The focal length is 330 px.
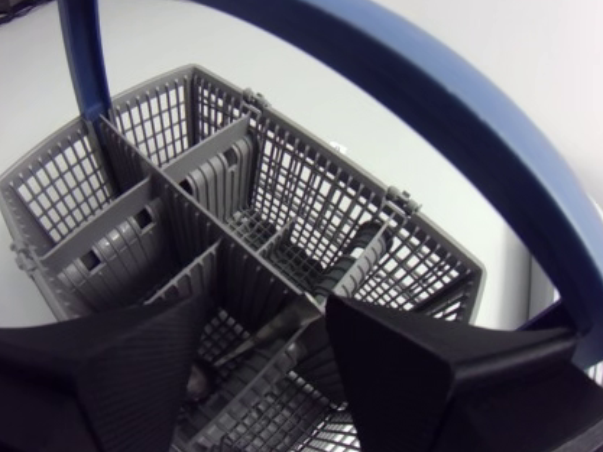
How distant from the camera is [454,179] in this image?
0.36 m

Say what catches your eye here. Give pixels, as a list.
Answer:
- grey utensil (253,340)

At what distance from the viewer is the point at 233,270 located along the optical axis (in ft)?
0.49

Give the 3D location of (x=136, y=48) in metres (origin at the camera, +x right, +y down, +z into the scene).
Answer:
(-0.241, -0.267, 0.394)

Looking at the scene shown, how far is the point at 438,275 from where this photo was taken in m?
0.16

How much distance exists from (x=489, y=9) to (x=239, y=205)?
0.48 m

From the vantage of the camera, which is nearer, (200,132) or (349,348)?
(349,348)

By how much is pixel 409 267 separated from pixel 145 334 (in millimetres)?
144

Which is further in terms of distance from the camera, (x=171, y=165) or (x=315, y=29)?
(x=171, y=165)

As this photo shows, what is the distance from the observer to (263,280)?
138 mm

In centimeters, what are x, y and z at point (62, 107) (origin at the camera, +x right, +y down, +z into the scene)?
(-28.8, -14.5, 30.4)

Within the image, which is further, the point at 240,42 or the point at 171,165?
the point at 240,42

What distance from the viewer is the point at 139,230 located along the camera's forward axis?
0.16 metres

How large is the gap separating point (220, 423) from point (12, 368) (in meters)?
0.10

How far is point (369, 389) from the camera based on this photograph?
0.265 ft

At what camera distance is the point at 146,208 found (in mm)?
157

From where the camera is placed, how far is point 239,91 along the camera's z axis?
0.598 ft

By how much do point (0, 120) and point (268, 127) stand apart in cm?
38.6
